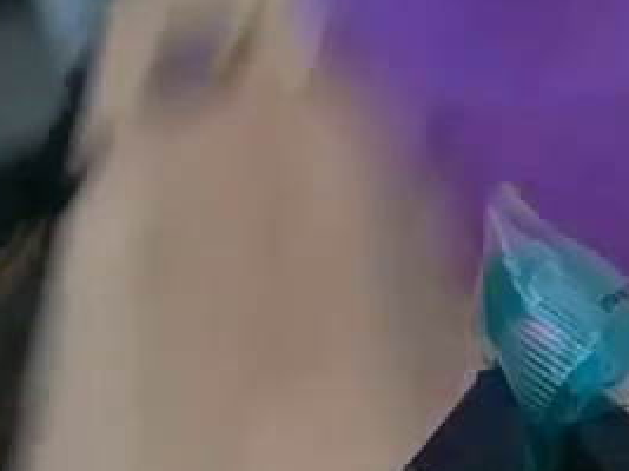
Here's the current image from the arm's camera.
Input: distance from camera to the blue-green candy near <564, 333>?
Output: 4 inches.
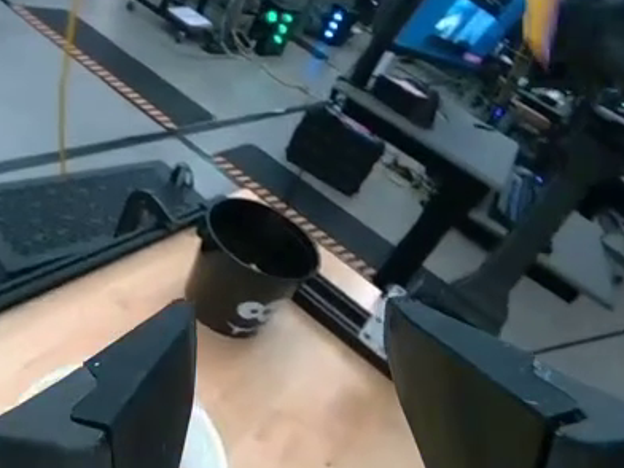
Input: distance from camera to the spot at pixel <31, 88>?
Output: 99 inches.
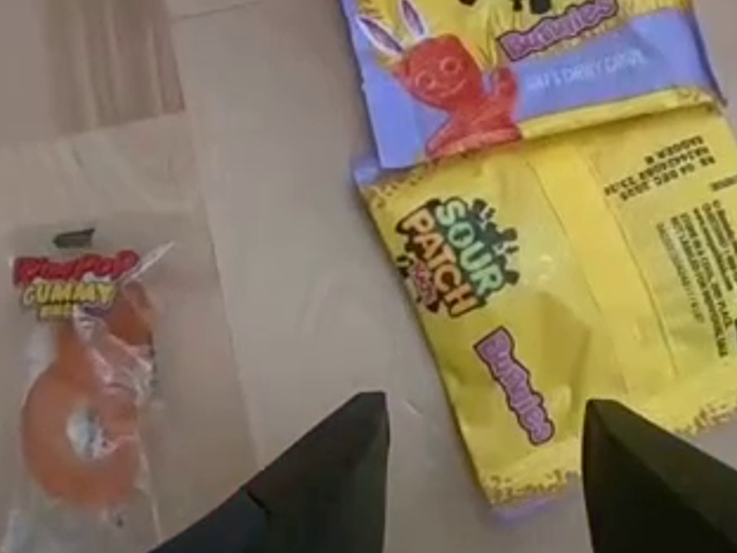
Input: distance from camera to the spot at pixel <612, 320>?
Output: 6 inches.
